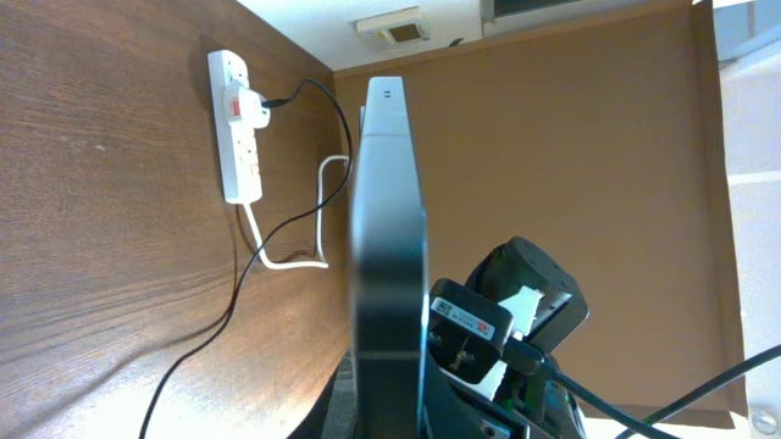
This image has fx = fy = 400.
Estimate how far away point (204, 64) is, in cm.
52.2
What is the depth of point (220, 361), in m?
0.500
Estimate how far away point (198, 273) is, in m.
0.477
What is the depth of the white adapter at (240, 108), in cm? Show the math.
True size ≈ 20.5 cm
Edge pixels: (234, 53), (252, 201)
Apparent size = √((252 − 234)² + (201 − 53)²) = 149 px
Depth = focal length × true size ÷ apparent size = 400 × 20.5 ÷ 149 = 55.0 cm
